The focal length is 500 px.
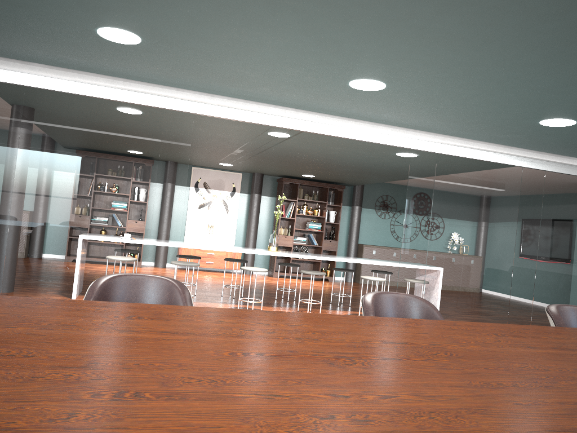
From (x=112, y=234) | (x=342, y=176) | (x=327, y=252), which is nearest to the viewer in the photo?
(x=112, y=234)

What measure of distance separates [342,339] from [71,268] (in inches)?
117

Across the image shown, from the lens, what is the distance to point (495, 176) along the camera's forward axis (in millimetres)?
4943

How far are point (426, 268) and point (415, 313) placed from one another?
2.39 m

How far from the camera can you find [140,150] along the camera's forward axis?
4.01 m

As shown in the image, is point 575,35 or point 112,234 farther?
point 112,234

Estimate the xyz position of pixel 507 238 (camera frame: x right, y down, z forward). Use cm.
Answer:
(219, 22, 499)

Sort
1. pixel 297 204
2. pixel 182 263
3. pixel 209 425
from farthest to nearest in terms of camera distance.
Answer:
pixel 297 204 → pixel 182 263 → pixel 209 425

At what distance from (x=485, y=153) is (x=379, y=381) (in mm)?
4247

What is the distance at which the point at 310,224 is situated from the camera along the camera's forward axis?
1015 cm

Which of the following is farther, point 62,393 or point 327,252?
point 327,252

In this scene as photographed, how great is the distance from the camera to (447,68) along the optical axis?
2.87m

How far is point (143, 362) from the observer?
1084 millimetres

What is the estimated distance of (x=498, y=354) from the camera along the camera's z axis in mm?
1557

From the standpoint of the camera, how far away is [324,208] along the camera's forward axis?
10.2 metres

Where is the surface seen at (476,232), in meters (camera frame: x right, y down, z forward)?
(1.85, 0.15, 4.89)

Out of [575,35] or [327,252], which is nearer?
[575,35]

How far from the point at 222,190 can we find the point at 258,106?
5.96m

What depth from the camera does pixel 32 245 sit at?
379 centimetres

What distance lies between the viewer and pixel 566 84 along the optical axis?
293 cm

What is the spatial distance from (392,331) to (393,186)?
9.64 meters

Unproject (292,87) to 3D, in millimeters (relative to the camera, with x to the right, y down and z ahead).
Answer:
(31, -929, 3607)

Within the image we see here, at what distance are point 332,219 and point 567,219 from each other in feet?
18.1
